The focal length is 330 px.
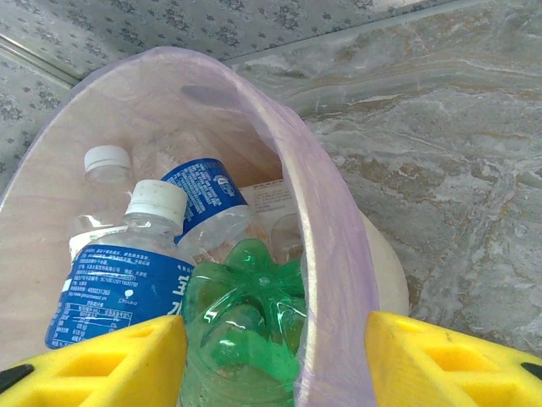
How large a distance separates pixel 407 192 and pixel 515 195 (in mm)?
103

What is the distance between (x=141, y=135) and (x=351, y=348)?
0.683ft

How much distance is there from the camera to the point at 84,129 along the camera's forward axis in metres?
0.236

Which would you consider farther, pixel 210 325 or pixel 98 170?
pixel 98 170

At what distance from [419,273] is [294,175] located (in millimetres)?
298

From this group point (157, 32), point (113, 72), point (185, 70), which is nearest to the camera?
point (185, 70)

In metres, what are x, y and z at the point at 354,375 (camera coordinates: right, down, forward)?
(0.029, 0.061, 0.117)

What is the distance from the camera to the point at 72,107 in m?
0.220

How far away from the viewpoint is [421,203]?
1.227 ft

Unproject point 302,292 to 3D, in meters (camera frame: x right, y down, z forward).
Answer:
(0.012, 0.034, 0.127)

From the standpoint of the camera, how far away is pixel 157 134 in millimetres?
241

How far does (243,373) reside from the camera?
11.4 cm

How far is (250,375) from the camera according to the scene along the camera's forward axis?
0.376 feet

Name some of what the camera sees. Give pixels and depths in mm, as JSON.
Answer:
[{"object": "bin", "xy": [330, 280], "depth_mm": 112}]

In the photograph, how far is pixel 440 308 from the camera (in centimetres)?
34.0

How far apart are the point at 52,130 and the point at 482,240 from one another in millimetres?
394

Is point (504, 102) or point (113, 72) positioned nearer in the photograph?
point (113, 72)

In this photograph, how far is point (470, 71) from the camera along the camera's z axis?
14.96 inches
